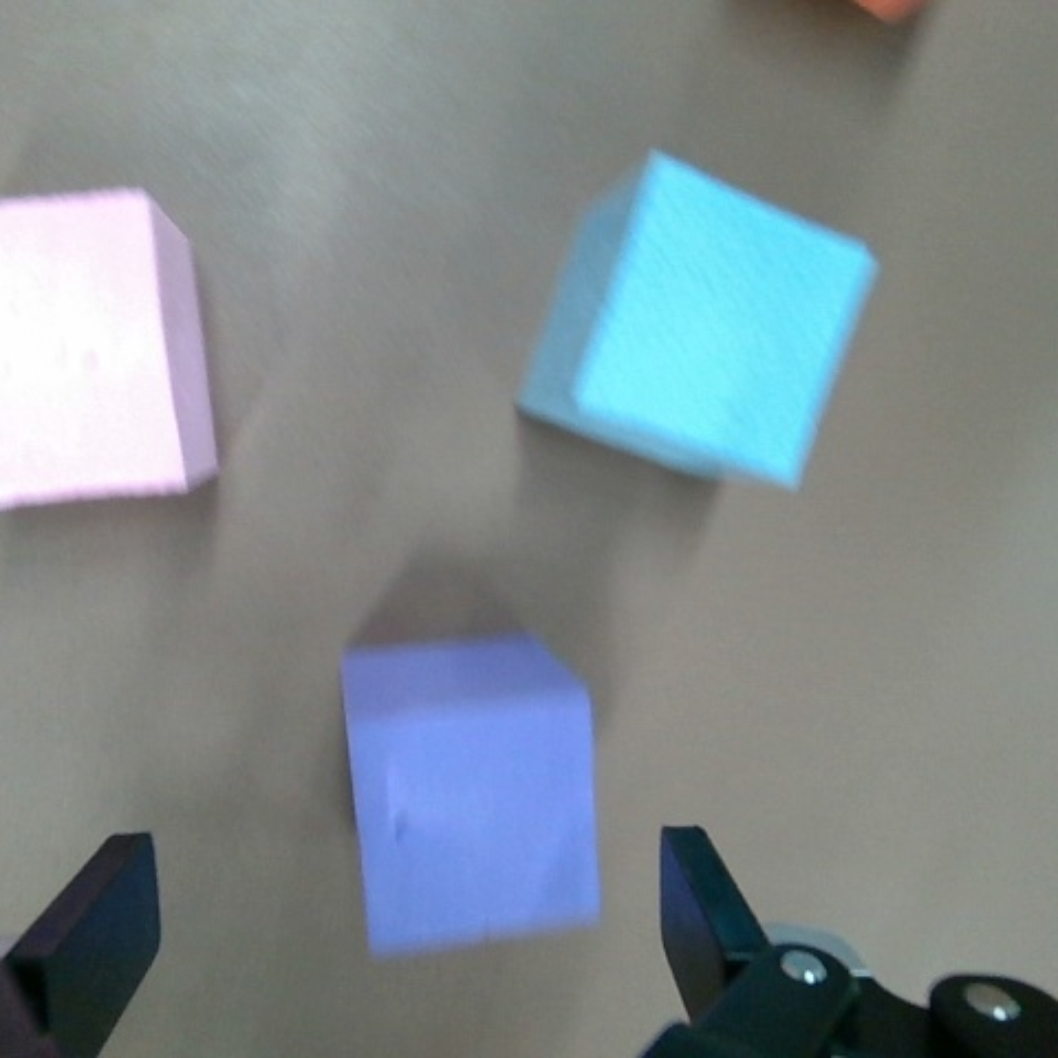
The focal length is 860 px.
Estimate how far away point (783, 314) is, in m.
0.199
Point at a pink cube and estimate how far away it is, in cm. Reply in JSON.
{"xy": [29, 349], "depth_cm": 17.9}
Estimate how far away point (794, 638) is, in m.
0.278
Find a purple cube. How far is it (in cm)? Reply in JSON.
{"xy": [472, 792], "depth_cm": 20.7}
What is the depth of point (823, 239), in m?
0.198
